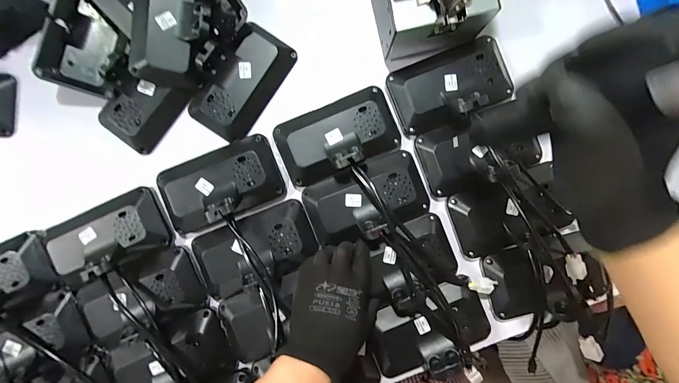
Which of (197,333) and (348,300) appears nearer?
(348,300)

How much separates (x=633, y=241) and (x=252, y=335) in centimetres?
40.8

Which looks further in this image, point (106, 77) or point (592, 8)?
point (592, 8)

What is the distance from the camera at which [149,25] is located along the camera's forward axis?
377 mm

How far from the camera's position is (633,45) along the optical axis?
0.519 ft

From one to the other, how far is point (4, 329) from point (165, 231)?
24.5 cm

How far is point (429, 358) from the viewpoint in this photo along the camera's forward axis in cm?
39.0

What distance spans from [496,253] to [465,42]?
291 millimetres

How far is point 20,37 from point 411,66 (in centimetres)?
54.1

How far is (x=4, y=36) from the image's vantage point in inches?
15.89

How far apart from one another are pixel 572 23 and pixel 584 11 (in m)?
0.019

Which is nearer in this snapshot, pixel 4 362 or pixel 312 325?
pixel 312 325

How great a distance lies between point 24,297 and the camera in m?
0.416

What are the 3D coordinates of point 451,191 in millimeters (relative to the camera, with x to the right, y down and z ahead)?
(152, 0, 416)

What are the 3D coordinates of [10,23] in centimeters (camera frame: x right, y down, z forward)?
(-43.1, -21.9, 40.2)

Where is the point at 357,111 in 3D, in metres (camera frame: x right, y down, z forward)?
(0.023, -0.105, 0.405)

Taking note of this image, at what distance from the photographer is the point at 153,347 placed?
1.275 ft

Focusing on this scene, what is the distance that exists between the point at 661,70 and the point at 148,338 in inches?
20.45

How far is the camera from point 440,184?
0.414m

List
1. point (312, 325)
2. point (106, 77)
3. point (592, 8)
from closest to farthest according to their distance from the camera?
point (312, 325) < point (106, 77) < point (592, 8)

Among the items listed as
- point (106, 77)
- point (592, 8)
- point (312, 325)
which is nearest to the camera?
point (312, 325)

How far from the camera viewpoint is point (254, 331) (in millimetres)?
413

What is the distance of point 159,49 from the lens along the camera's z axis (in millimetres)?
386
